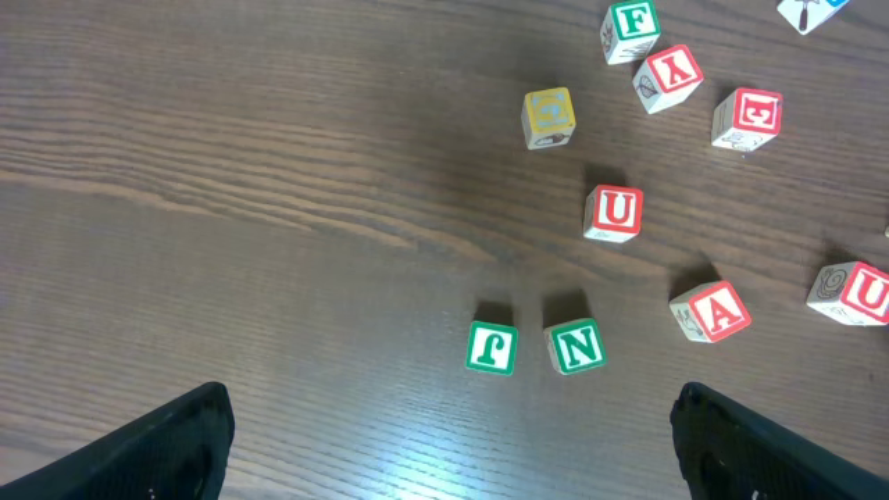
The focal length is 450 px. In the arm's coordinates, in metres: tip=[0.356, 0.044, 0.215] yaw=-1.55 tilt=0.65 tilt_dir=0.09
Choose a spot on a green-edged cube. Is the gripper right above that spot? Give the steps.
Green-edged cube: pixel (492, 347)
Where the gripper would land: (461, 360)
Gap right in the picture ≈ 0.020 m
Gap up in the picture ≈ 0.010 m
Picture right, in the arm's axes = (cos(yaw), sin(yaw)) = (cos(-1.55), sin(-1.55)) = (0.021, -1.000)
Picture up, in the arm's axes = (-sin(yaw), cos(yaw)) = (1.000, 0.021)
Move = gap right × picture right + gap up × picture up = 0.020 × (0.021, -1.000) + 0.010 × (1.000, 0.021) = (0.010, -0.020) m
New position = tip + move = (0.356, 0.044) + (0.010, -0.020) = (0.366, 0.024) m
Length of the move = √(0.010² + (-0.020)²) = 0.022 m
Lined up (within 0.02 m)? 0.022 ≥ 0.02, so no
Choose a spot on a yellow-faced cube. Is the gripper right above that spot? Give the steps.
Yellow-faced cube: pixel (547, 111)
Where the gripper would land: (461, 360)
Gap right in the picture ≈ 0.060 m
Gap up in the picture ≈ 0.169 m
Picture right, in the arm's axes = (cos(yaw), sin(yaw)) = (cos(-1.55), sin(-1.55)) = (0.021, -1.000)
Picture up, in the arm's axes = (-sin(yaw), cos(yaw)) = (1.000, 0.021)
Move = gap right × picture right + gap up × picture up = 0.060 × (0.021, -1.000) + 0.169 × (1.000, 0.021) = (0.170, -0.056) m
New position = tip + move = (0.356, 0.044) + (0.170, -0.056) = (0.526, -0.012) m
Length of the move = √(0.170² + (-0.056)²) = 0.179 m
Lined up (within 0.02 m)? 0.179 ≥ 0.02, so no
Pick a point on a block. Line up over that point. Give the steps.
Block: pixel (631, 27)
Where the gripper would land: (461, 360)
Gap right in the picture ≈ 0.121 m
Gap up in the picture ≈ 0.233 m
Picture right, in the arm's axes = (cos(yaw), sin(yaw)) = (cos(-1.55), sin(-1.55)) = (0.021, -1.000)
Picture up, in the arm's axes = (-sin(yaw), cos(yaw)) = (1.000, 0.021)
Move = gap right × picture right + gap up × picture up = 0.121 × (0.021, -1.000) + 0.233 × (1.000, 0.021) = (0.236, -0.116) m
New position = tip + move = (0.356, 0.044) + (0.236, -0.116) = (0.592, -0.072) m
Length of the move = √(0.236² + (-0.116)²) = 0.263 m
Already lined up (within 0.02 m)? 0.263 ≥ 0.02, so no
